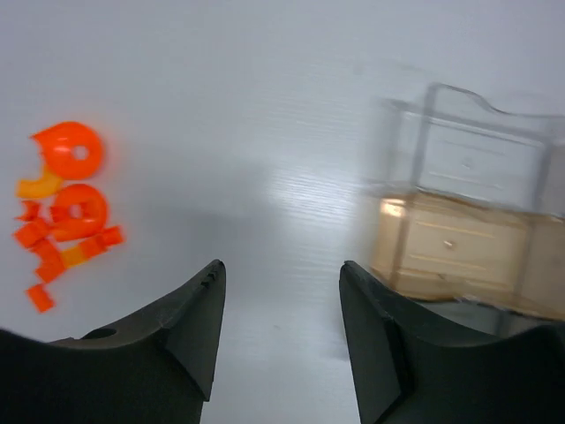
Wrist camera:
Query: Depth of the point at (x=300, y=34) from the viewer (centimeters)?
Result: 30.5 cm
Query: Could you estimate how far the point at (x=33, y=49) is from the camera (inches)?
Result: 11.2 in
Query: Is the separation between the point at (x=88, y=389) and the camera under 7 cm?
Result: Yes
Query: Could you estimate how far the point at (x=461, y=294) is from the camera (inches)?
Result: 12.9 in
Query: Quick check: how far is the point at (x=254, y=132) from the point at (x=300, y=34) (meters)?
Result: 0.096 m
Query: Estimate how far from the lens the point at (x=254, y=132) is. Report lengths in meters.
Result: 0.307 m
